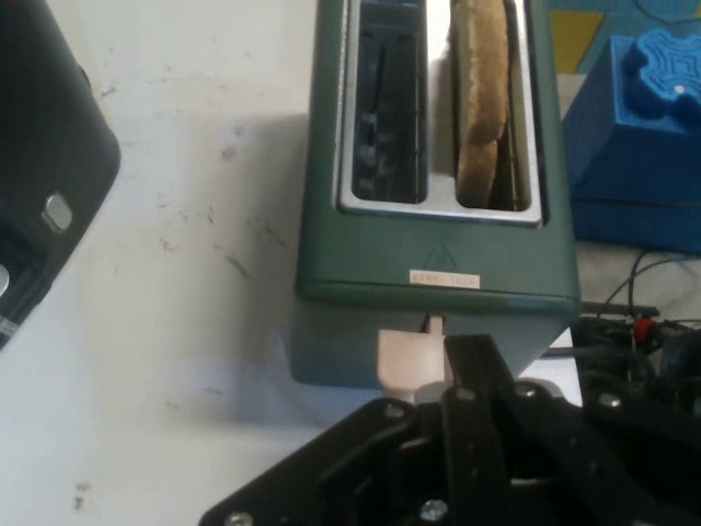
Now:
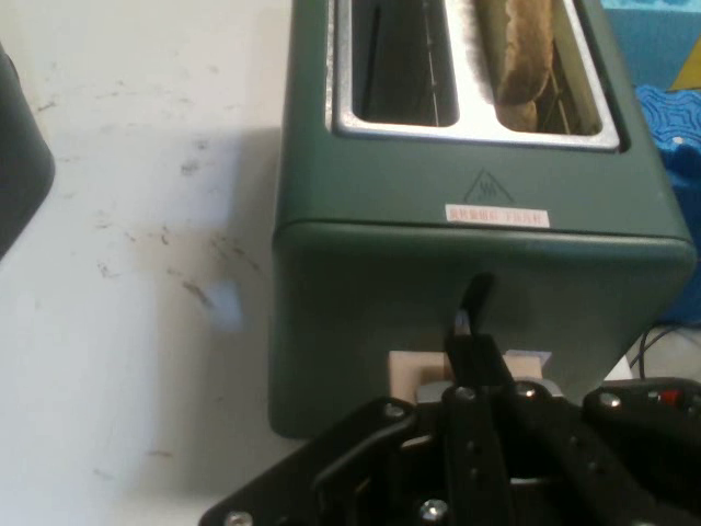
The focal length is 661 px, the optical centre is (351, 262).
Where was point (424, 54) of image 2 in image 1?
[415, 111]
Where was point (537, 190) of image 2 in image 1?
[475, 257]
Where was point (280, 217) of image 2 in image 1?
[299, 274]
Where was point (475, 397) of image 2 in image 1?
on the gripper
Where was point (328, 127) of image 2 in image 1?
[333, 203]
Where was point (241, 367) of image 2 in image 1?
[270, 327]
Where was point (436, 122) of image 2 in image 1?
[416, 185]
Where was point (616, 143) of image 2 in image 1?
[538, 218]
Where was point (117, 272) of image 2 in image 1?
[174, 246]
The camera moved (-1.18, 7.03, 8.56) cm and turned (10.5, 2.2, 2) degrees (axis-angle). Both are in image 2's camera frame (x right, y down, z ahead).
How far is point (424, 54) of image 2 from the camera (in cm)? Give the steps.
Same point in image 1: (415, 111)
Lens distortion: small
With the camera's turn undone = (415, 111) rotated by (-10.5, -2.2, -2) degrees = (385, 233)
Disparity in y = 233 - 54 = 179 px
Pixels from centre = 233 - 262 = -29 px
Depth = (focal length · move down - pixels from centre · move ahead) / disparity = (661 · 7.03 - (-29) · 8.56) / 179 = (4646.83 - (-248.24)) / 179 = 4895.07 / 179 = 27.3 cm
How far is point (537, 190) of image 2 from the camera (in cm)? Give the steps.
Same point in image 1: (475, 257)
Lens distortion: small
With the camera's turn undone = (475, 257) rotated by (-10.5, -2.2, -2) degrees = (452, 375)
Disparity in y = 375 - 190 = 185 px
Pixels from centre = 375 - 262 = 113 px
Depth = (focal length · move down - pixels from centre · move ahead) / disparity = (661 · 7.03 - 113 · 8.56) / 185 = (4646.83 - 967.28) / 185 = 3679.55 / 185 = 19.9 cm
